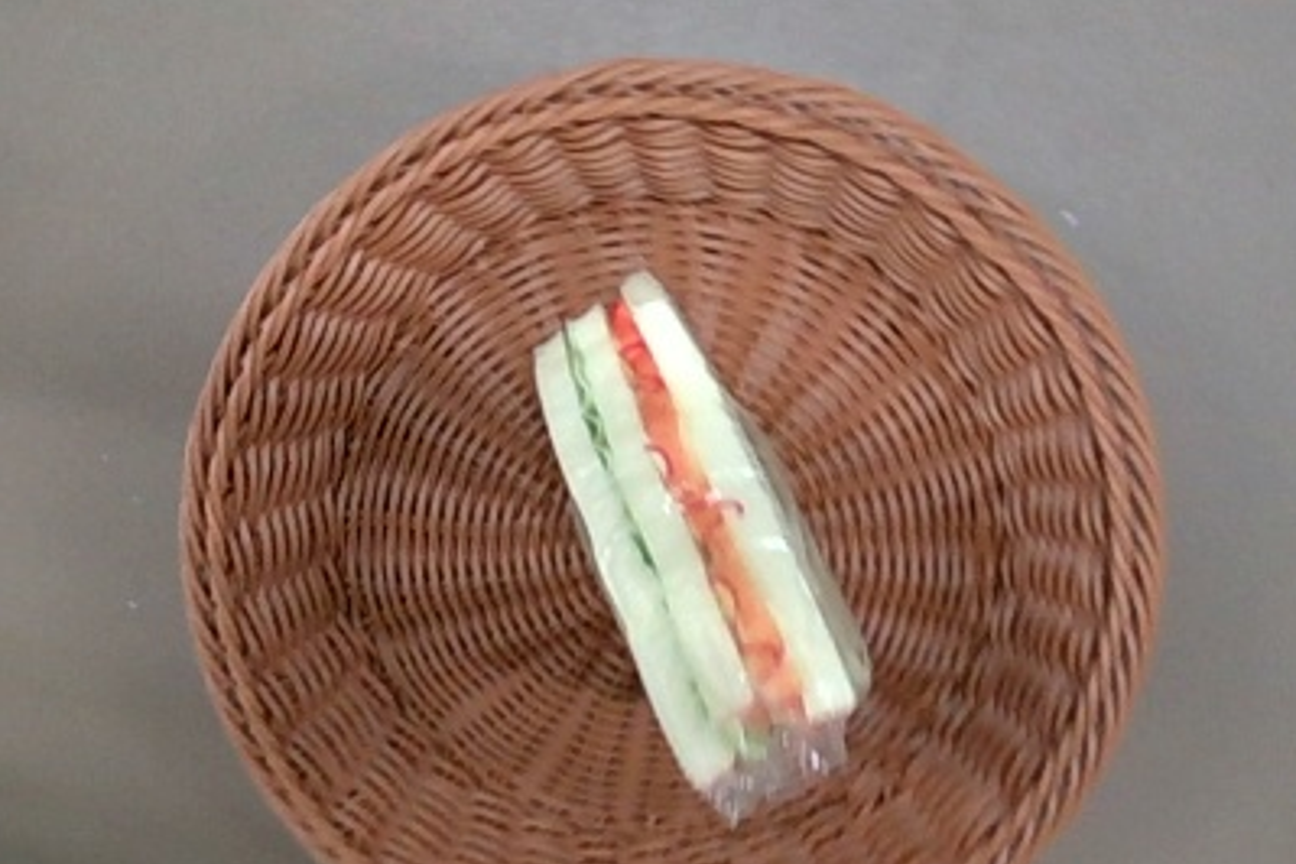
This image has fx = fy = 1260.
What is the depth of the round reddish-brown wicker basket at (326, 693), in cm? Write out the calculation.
Real size ~ 29.1 cm
Edge pixels: (251, 766), (1093, 295)
Apparent size = sqrt((1093 - 251)**2 + (766 - 295)**2) = 965 px
Depth = focal length * real size / apparent size = 1260 * 29.1 / 965 = 38.0 cm
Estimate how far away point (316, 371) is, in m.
0.389
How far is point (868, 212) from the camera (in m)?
0.367
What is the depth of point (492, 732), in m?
0.437
